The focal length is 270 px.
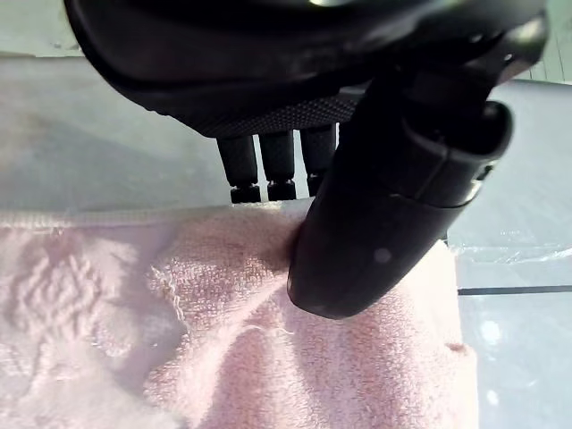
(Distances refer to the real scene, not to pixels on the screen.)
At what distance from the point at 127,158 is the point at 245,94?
0.249 m

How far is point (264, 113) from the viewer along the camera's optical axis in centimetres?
6.6

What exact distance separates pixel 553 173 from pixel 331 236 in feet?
1.220

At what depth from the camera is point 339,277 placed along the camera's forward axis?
0.076 metres

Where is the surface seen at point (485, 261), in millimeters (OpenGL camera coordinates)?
(199, -37, -291)

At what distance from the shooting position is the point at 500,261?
29.2cm

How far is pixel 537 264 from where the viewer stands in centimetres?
29.3

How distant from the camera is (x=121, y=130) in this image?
257 millimetres

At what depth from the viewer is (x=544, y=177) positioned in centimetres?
30.7

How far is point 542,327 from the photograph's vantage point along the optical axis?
0.282 metres

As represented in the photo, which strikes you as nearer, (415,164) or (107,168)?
(415,164)

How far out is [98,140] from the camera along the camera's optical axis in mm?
252

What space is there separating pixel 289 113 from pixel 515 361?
0.341m

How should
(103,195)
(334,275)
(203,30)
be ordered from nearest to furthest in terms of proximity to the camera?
(203,30), (334,275), (103,195)

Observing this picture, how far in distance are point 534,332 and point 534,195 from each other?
0.146m

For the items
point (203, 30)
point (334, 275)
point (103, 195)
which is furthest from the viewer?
point (103, 195)

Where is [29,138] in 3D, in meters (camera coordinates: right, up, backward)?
(-0.238, 0.078, -0.241)

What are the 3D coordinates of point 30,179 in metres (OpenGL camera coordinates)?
(-0.231, 0.041, -0.236)

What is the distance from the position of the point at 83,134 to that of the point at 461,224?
0.383 metres

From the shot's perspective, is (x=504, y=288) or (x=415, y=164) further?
(x=504, y=288)

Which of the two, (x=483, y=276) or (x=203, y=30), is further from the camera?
(x=483, y=276)

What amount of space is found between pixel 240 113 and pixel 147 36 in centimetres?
2.4

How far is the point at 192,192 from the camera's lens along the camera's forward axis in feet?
0.846
